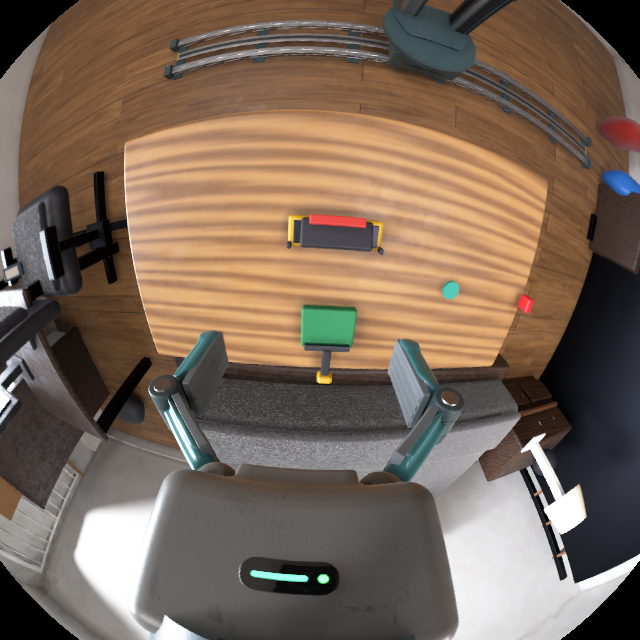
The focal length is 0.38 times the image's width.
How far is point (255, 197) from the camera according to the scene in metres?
0.412

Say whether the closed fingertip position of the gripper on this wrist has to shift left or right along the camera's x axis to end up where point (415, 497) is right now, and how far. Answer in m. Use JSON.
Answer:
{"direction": "right", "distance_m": 0.029}

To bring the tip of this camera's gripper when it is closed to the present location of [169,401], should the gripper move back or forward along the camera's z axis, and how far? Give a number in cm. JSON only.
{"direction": "back", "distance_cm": 5.5}

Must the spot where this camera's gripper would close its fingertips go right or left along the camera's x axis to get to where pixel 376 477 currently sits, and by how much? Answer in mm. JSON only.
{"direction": "right", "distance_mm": 23}

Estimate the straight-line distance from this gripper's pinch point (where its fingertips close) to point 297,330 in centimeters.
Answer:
42.8

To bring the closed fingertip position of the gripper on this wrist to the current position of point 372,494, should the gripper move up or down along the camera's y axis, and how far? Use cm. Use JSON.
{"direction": "down", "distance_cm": 2.2}

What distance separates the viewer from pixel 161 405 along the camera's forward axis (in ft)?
0.267

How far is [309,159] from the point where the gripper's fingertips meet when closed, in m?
0.398

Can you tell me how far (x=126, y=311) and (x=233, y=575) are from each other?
1.855 meters

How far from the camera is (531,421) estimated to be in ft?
3.963

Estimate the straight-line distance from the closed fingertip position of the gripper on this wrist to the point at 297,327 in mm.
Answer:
424

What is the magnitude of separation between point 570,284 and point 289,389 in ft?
7.553

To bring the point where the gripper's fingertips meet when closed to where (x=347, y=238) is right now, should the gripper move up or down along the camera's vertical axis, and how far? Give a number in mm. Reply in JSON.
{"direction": "up", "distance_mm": 161}

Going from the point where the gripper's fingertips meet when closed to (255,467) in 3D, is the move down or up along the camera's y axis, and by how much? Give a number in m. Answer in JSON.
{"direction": "down", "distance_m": 0.020}

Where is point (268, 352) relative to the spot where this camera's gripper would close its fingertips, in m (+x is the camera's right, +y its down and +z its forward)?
(-0.123, 0.063, 0.457)

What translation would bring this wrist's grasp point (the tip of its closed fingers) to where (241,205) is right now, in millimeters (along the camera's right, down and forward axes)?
(-147, -242, 283)

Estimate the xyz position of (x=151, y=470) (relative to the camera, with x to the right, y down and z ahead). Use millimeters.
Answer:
(-1948, 1740, 1922)

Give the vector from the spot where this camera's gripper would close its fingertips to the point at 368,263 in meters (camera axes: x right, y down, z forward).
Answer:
(0.107, -0.135, 0.347)

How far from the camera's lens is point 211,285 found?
501 millimetres

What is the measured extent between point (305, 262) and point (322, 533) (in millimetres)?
473
